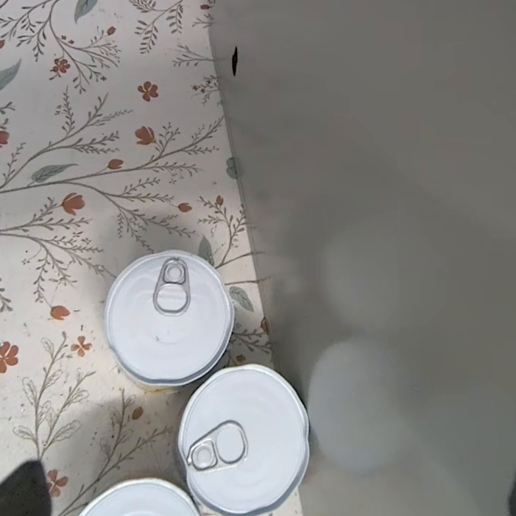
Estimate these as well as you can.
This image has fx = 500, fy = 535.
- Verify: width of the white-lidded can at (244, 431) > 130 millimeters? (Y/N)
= N
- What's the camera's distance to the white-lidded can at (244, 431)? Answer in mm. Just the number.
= 280
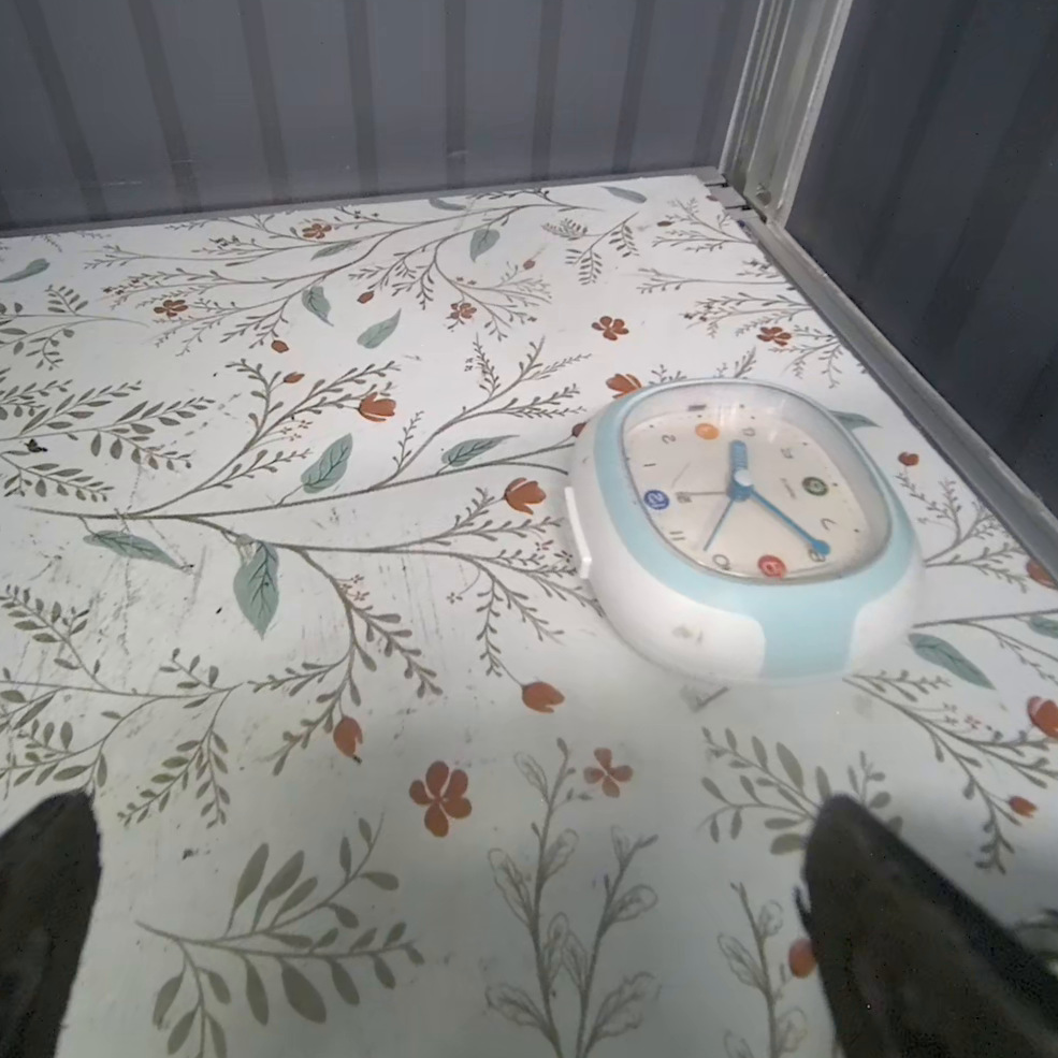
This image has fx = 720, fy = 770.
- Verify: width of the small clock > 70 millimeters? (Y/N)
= Y
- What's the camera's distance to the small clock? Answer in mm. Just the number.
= 223
